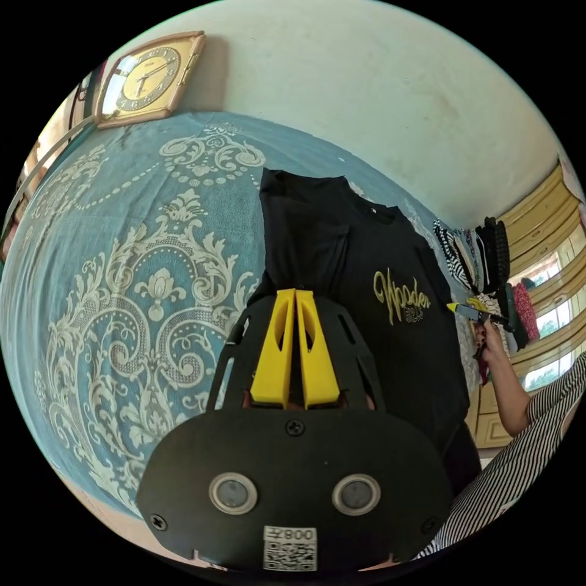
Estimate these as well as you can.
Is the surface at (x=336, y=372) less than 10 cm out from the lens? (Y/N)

Y

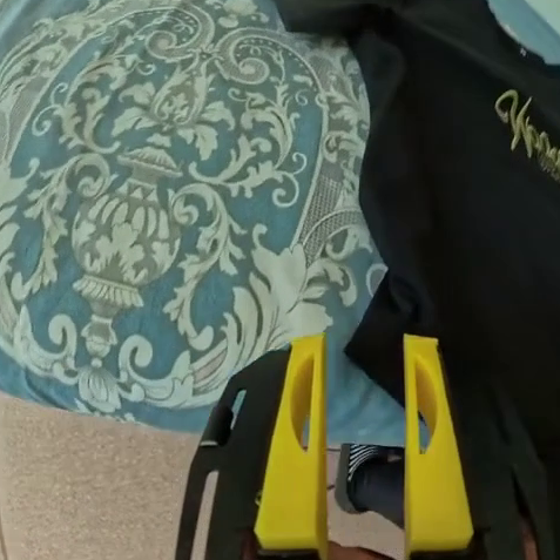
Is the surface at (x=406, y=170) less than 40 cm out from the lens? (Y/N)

Y

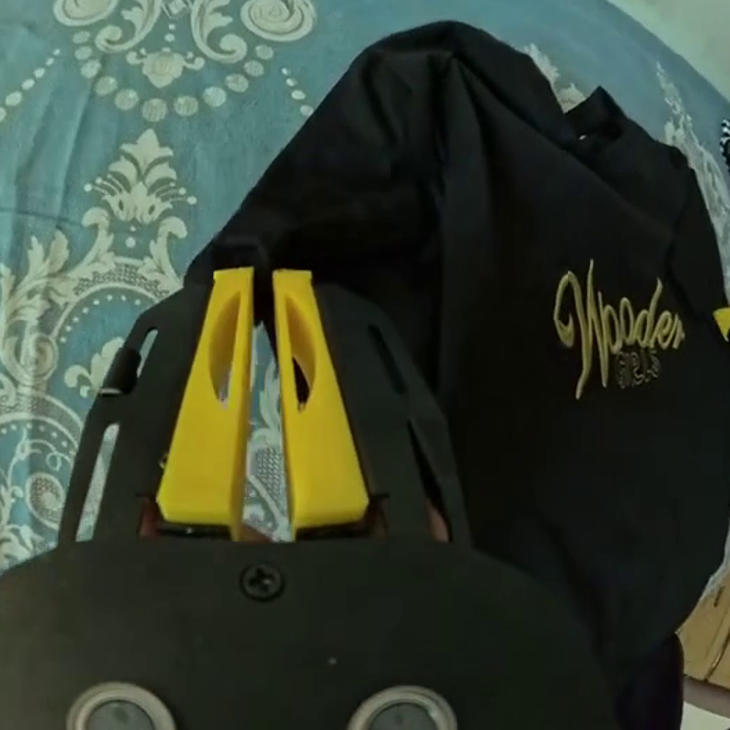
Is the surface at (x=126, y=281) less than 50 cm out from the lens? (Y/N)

Y

